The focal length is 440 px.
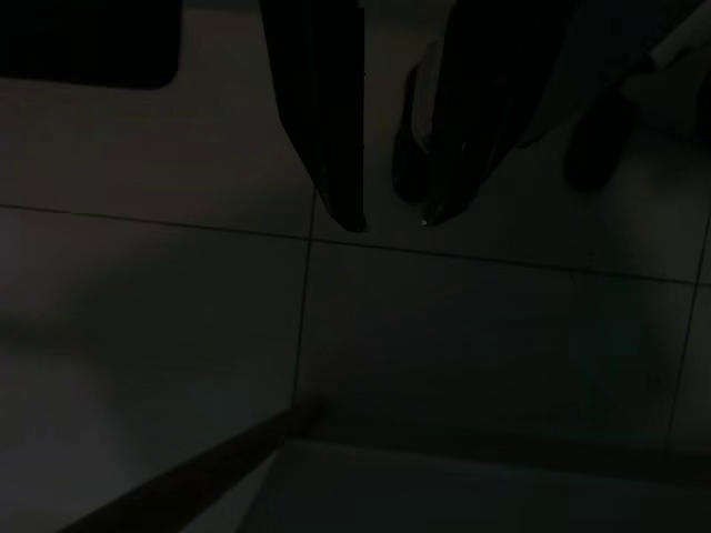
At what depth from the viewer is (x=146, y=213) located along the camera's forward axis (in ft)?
2.249

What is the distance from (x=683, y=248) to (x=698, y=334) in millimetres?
132

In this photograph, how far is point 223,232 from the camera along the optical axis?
2.196 ft

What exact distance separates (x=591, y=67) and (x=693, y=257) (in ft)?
2.271

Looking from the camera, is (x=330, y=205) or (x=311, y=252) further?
(x=311, y=252)

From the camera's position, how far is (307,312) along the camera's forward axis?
0.675 metres

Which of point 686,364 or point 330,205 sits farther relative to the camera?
point 686,364

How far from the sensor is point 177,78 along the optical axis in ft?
2.162

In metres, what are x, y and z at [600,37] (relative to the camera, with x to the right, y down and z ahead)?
(0.051, -0.050, 0.091)

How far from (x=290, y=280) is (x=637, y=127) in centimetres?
54.7

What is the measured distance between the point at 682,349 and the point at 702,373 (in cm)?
4.8

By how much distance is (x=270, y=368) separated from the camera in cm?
68.4

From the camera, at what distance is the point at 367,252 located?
66.0cm

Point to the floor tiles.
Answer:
[466, 333]

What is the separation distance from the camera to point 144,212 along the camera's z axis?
0.686 m

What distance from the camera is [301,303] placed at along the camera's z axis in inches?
26.47

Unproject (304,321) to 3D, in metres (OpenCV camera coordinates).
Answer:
(-0.076, 0.070, 0.677)
